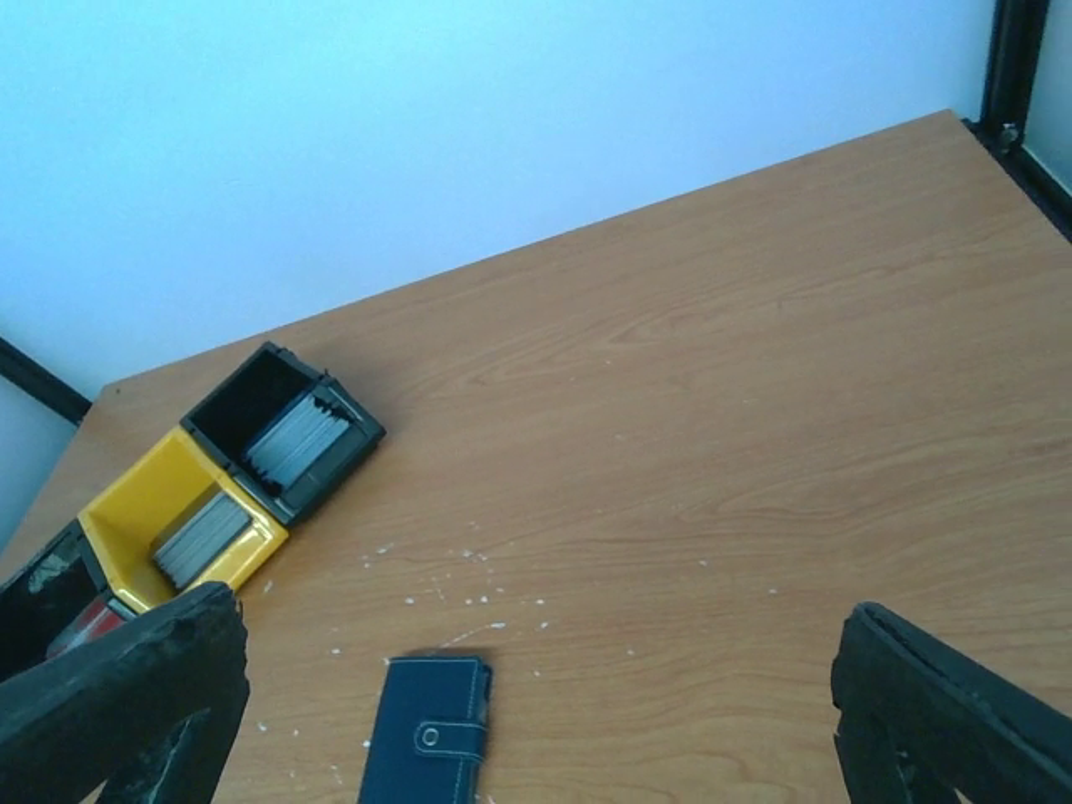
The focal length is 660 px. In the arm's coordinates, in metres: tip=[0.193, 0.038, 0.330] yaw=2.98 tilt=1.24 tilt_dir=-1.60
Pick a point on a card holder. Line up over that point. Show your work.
Card holder: pixel (429, 736)
Where the gripper would land: below the picture
Offset right in the picture: about -0.194 m
Offset up in the picture: about 0.075 m
Picture right, in the arm's axes = (cos(yaw), sin(yaw)) = (cos(2.98), sin(2.98)) = (-0.987, 0.161)
Picture up, in the arm's axes = (-sin(yaw), cos(yaw)) = (-0.161, -0.987)
Move = offset right * picture right + offset up * picture up = -0.194 * (-0.987, 0.161) + 0.075 * (-0.161, -0.987) = (0.179, -0.105) m
New position = tip + move = (0.193, 0.038) + (0.179, -0.105) = (0.372, -0.067) m
Distance to move = sqrt(0.179^2 + (-0.105)^2) = 0.208 m
Already lined up (within 0.02 m)? 0.208 >= 0.02, so no
